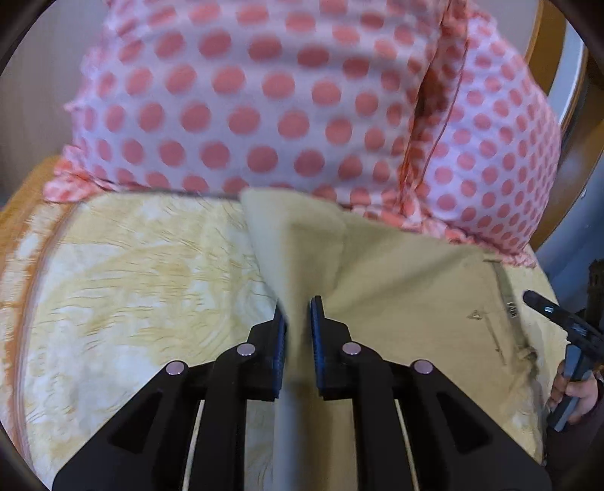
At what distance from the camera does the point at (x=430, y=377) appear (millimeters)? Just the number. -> 59
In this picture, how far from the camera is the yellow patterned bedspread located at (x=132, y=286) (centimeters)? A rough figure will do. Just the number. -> 14
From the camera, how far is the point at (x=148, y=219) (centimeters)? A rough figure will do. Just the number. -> 19
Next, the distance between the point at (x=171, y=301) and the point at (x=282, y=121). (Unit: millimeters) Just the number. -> 173
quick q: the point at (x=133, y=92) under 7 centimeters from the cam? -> No
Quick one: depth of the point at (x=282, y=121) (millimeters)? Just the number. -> 187
